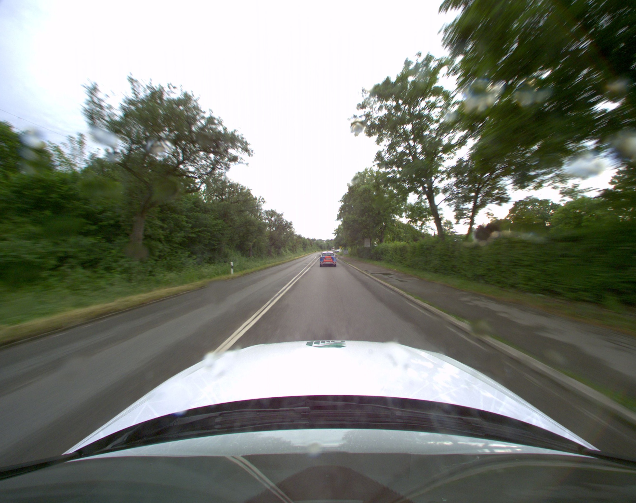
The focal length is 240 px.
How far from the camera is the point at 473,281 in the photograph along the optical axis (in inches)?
381

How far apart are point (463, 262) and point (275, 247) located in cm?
4721

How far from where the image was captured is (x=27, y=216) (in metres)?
11.5

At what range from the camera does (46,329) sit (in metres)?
5.06

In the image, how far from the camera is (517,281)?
7.94 metres

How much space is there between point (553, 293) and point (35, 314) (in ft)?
48.1

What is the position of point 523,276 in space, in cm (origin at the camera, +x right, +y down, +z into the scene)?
(645, 84, 762)

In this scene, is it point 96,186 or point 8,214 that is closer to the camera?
point 8,214

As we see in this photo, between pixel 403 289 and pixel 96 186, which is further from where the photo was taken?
pixel 96 186

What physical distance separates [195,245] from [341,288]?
14.3 metres

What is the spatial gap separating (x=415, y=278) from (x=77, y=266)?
1483cm

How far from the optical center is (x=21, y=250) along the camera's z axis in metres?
8.55

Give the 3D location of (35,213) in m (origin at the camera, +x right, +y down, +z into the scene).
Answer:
(-12.39, -1.55, 10.29)

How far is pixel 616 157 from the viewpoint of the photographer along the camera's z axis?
6258 mm

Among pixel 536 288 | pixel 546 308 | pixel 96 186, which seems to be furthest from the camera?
pixel 96 186

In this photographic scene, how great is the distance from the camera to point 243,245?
35060 millimetres

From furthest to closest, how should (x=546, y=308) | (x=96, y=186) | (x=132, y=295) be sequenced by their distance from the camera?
(x=96, y=186) > (x=132, y=295) > (x=546, y=308)

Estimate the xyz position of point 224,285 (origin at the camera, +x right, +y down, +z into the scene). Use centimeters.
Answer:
(-488, 173, 1181)

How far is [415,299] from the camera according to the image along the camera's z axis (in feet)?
23.0

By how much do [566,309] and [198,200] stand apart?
22069mm

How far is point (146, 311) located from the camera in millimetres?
6669

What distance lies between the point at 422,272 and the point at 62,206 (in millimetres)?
17787

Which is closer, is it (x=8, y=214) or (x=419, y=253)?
(x=8, y=214)
